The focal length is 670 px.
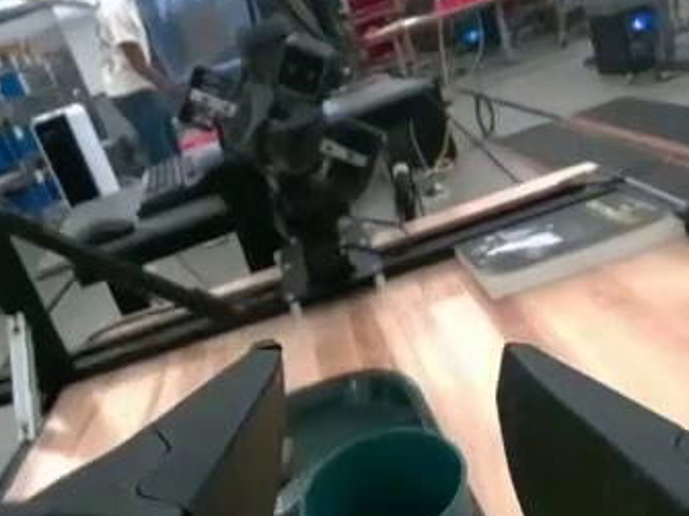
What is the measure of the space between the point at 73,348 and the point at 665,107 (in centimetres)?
409.6

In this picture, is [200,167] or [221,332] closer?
[221,332]

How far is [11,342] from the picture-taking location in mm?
770

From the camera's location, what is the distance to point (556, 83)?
504.9 cm

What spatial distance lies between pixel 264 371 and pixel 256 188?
1132 millimetres

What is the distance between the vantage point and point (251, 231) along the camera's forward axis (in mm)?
1204

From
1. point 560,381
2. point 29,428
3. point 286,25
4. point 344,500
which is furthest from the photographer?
point 29,428

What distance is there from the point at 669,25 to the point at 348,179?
5046 millimetres

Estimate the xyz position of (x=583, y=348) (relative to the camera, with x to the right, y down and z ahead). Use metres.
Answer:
(0.198, 0.075, 0.562)

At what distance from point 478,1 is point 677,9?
1.404 meters

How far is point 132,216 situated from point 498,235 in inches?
29.26

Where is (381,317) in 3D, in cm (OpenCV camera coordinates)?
(4.0, 6.6, 73.9)

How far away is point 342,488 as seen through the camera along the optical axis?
1.135 ft

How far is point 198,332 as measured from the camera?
2.690ft

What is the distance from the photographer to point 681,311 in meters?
0.567

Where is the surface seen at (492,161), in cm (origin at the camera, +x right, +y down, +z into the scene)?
(86.7, -56.8, 398.8)

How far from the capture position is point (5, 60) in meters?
4.613

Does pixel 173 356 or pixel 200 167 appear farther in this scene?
pixel 200 167

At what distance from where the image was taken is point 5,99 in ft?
15.202

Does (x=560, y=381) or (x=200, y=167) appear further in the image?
(x=200, y=167)

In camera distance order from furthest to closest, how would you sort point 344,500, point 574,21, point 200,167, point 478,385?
point 574,21
point 200,167
point 478,385
point 344,500

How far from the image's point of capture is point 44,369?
79.5cm

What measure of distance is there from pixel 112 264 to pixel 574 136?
3.765m
